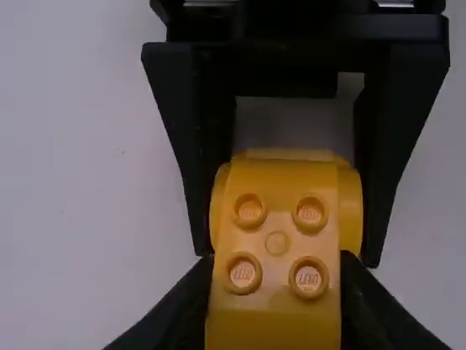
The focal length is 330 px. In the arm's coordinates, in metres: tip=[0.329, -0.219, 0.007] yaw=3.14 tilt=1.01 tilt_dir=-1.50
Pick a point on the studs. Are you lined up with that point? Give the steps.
Studs: pixel (310, 278)
Spot straight below the gripper: (277, 270)
Error right in the picture ≈ 0.010 m
Error up in the picture ≈ -0.005 m
Picture right, in the arm's axes = (cos(yaw), sin(yaw)) = (cos(3.14), sin(3.14)) = (-1.000, 0.002)
Picture up, in the arm's axes = (-sin(yaw), cos(yaw)) = (-0.002, -1.000)
Move = error right · picture right + error up · picture up = 0.010 · (-1.000, 0.002) + (-0.005) · (-0.002, -1.000) = (-0.010, 0.005) m
New position = tip + move = (0.329, -0.219) + (-0.010, 0.005) = (0.319, -0.214) m
Distance to move = √((-0.010)² + 0.005²) = 0.011 m
Lined up (within 0.02 m)? 0.011 < 0.02, so yes
